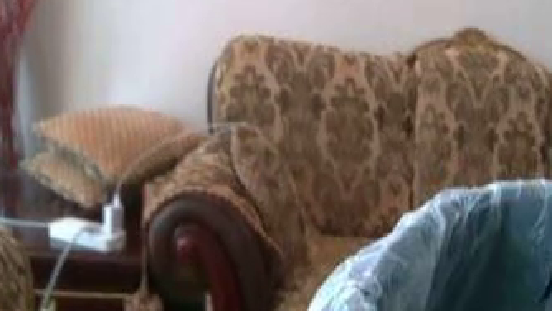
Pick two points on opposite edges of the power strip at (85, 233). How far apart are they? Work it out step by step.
True size ≈ 23.0 cm
Edges: (48, 226), (124, 242)
Size in the image = √((124 - 48)² + (242 - 226)²) = 78 px
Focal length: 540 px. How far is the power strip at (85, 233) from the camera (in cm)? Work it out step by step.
Distance from the camera = focal length · true size / size in the image = 540 · 23.0 / 78 = 159.2 cm
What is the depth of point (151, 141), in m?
1.836
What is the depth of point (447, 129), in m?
2.052
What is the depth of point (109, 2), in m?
2.163
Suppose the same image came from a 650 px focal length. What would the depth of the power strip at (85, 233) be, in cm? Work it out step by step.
Distance from the camera = focal length · true size / size in the image = 650 · 23.0 / 78 = 191.7 cm
